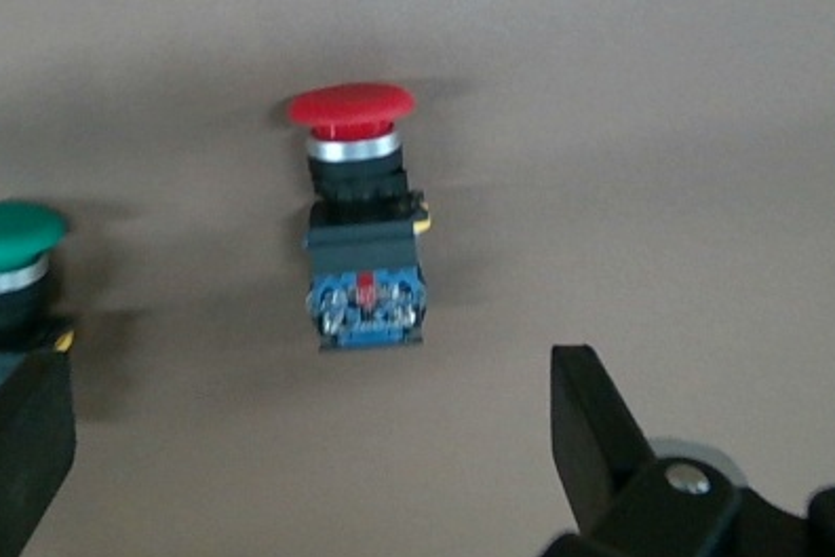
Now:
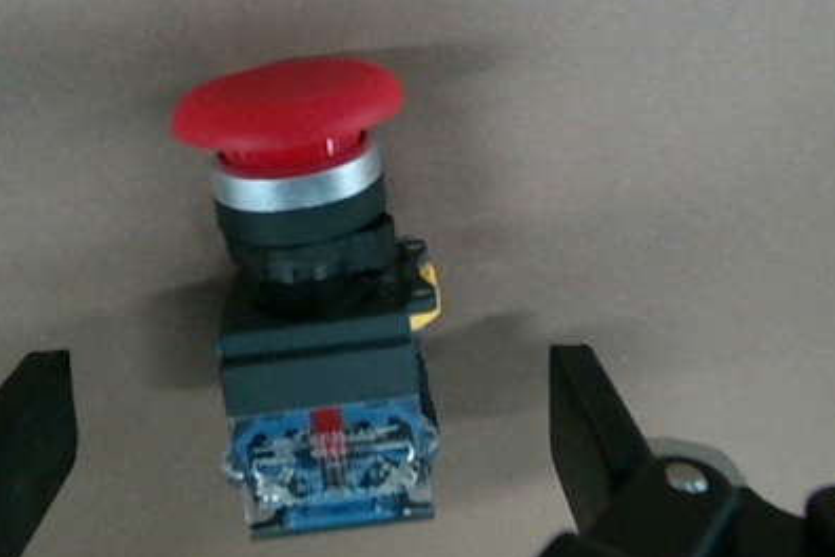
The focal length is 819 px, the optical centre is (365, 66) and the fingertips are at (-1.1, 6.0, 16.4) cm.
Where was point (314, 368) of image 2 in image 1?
[359, 250]
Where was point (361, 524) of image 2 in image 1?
[382, 344]
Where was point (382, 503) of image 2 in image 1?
[394, 331]
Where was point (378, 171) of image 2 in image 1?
[398, 144]
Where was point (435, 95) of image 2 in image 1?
[432, 107]
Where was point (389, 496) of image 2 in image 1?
[398, 328]
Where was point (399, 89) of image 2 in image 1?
[412, 100]
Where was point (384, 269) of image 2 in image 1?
[400, 197]
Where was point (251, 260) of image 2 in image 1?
[327, 188]
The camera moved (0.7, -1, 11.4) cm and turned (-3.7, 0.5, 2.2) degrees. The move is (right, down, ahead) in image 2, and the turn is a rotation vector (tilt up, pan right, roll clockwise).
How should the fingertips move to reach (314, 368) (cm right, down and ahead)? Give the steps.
Same point in image 1: (359, 250)
Lens distortion: small
Without the rotation = (359, 250) rotated by (3.7, -0.5, -2.2) degrees = (358, 195)
Parallax in y = 195 − 368 = -173 px
Pixels from centre = 195 − 66 = 129 px
Depth = (focal length × move down − pixels from centre × move ahead) ÷ parallax = (819 × (-1) − 129 × 11.4) ÷ (-173) = (-819 − 1470.6) ÷ (-173) = -2289.6 ÷ (-173) = 13.2 cm
Right of the camera = (x − centre x) × depth ÷ focal length = (314 − 365) × 13.2 ÷ 819 = -0.8 cm
Down from the camera = (y − centre y) × depth ÷ focal length = (368 − 66) × 13.2 ÷ 819 = 4.9 cm
From the fingertips = (right, down, depth) − fingertips = (-0.8, 4.9, 13.2) − (-1.1, 6.0, 16.4) = (0.3, -1.1, -3.2) cm
Would closing now pinch that exact spot? maybe
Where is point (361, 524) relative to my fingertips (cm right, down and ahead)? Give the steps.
Same point in image 1: (382, 344)
Lens distortion: small
Without the rotation = (382, 344) rotated by (3.7, -0.5, -2.2) degrees = (384, 285)
Parallax in y = 285 − 524 = -239 px
Pixels from centre = 285 − 66 = 219 px
Depth = (focal length × move down − pixels from centre × move ahead) ÷ parallax = (819 × (-1) − 219 × 11.4) ÷ (-239) = (-819 − 2496.6) ÷ (-239) = -3315.6 ÷ (-239) = 13.9 cm
Right of the camera = (x − centre x) × depth ÷ focal length = (361 − 365) × 13.9 ÷ 819 = -0.1 cm
Down from the camera = (y − centre y) × depth ÷ focal length = (524 − 66) × 13.9 ÷ 819 = 7.8 cm
From the fingertips = (right, down, depth) − fingertips = (-0.1, 7.8, 13.9) − (-1.1, 6.0, 16.4) = (1.0, 1.8, -2.5) cm
Would closing now pinch that exact spot? maybe
